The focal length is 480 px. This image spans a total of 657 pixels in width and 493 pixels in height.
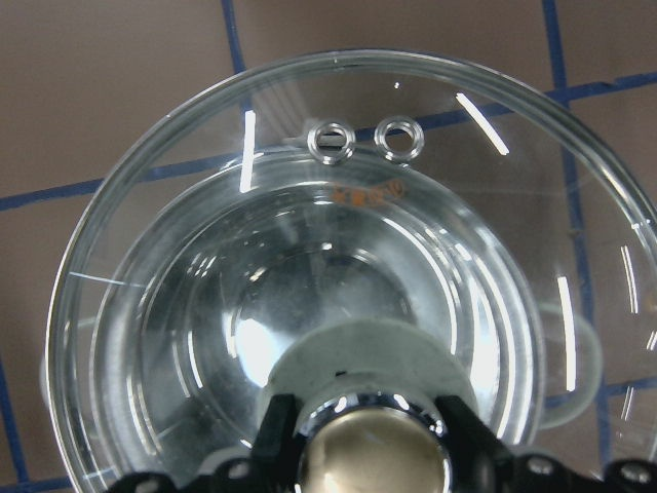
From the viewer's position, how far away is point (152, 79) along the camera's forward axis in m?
0.373

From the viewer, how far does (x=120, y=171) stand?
0.179 meters

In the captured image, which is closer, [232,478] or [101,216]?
[232,478]

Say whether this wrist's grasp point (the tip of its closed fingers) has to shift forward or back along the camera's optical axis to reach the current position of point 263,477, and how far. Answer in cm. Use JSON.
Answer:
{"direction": "back", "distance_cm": 5.2}

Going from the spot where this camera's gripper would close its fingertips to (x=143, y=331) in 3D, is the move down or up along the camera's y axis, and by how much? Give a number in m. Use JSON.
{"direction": "up", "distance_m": 0.021}

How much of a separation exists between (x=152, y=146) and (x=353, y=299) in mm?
145

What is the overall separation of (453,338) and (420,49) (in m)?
0.226

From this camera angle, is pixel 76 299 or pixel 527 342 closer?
pixel 76 299

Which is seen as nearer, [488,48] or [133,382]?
[133,382]

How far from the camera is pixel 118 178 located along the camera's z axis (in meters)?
0.179

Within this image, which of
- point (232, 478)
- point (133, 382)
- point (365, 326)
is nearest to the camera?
point (232, 478)

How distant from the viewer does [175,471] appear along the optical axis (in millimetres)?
209

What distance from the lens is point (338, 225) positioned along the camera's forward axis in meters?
0.246

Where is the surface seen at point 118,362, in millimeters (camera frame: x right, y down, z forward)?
(-89, 49, 201)

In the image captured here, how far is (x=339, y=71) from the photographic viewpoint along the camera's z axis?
0.594 ft

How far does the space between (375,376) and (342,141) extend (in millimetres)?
107

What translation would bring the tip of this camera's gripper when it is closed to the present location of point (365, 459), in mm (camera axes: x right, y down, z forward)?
(-2, -1, -34)

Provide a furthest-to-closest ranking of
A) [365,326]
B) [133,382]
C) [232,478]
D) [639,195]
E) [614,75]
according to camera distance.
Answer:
[614,75]
[133,382]
[639,195]
[365,326]
[232,478]

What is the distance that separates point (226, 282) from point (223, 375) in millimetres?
47

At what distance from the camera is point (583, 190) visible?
340 millimetres

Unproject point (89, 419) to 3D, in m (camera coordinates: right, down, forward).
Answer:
(-0.097, 0.070, 0.191)

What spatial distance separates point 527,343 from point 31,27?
422mm

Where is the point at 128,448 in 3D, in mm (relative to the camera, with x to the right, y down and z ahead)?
(-85, 85, 200)

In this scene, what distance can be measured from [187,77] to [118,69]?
2.16 inches

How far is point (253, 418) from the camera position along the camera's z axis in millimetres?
239

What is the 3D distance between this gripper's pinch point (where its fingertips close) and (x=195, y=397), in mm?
102

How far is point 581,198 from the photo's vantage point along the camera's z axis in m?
0.342
